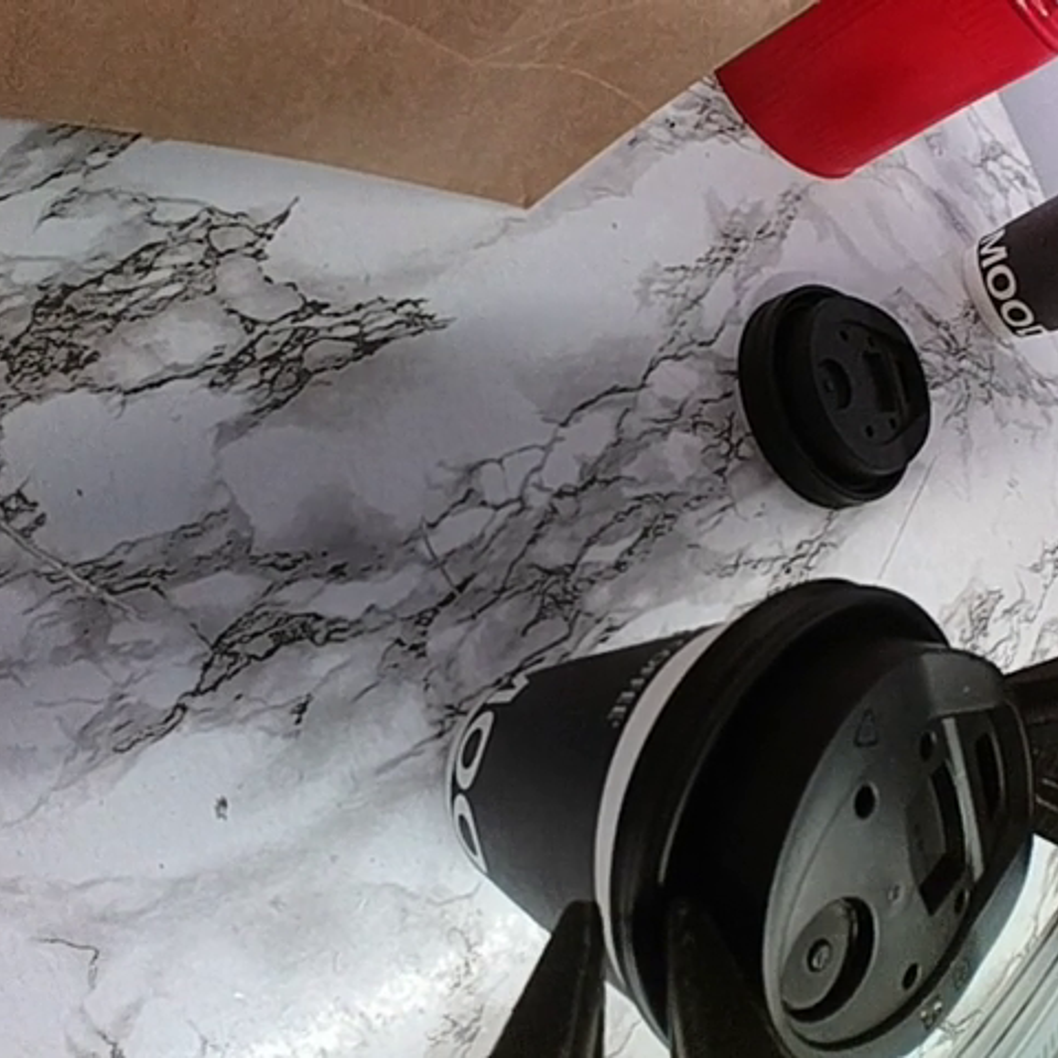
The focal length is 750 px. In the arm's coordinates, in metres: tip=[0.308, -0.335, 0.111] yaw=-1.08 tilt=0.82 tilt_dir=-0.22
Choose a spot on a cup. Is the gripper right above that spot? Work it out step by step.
Cup: pixel (549, 772)
Spot straight below the gripper: (635, 930)
Error right in the picture: about 0.005 m (as if seen from straight overhead; perspective puts the point's pixel left of the landing spot)
Error up in the picture: about 0.018 m
Picture right, in the arm's axes = (cos(yaw), sin(yaw)) = (cos(-1.08), sin(-1.08)) = (0.471, -0.882)
Picture up, in the arm's axes = (-sin(yaw), cos(yaw)) = (0.882, 0.471)
Move = error right * picture right + error up * picture up = 0.005 * (0.471, -0.882) + 0.018 * (0.882, 0.471) = (0.018, 0.004) m
Target = tip + move = (0.308, -0.335) + (0.018, 0.004) = (0.326, -0.331) m
Length of the move = sqrt(0.018^2 + 0.004^2) = 0.018 m
Lined up (within 0.02 m)? 0.018 < 0.02, so yes
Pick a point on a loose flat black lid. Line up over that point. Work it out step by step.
Loose flat black lid: pixel (836, 397)
Spot straight below the gripper: (635, 930)
Error right in the picture: about 0.150 m
Error up in the picture: about 0.131 m
Picture right, in the arm's axes = (cos(yaw), sin(yaw)) = (cos(-1.08), sin(-1.08)) = (0.471, -0.882)
Picture up, in the arm's axes = (-sin(yaw), cos(yaw)) = (0.882, 0.471)
Move = error right * picture right + error up * picture up = 0.150 * (0.471, -0.882) + 0.131 * (0.882, 0.471) = (0.186, -0.071) m
Target = tip + move = (0.308, -0.335) + (0.186, -0.071) = (0.494, -0.406) m
Length of the move = sqrt(0.186^2 + (-0.071)^2) = 0.199 m
Lined up already (within 0.02 m)? 0.199 >= 0.02, so no
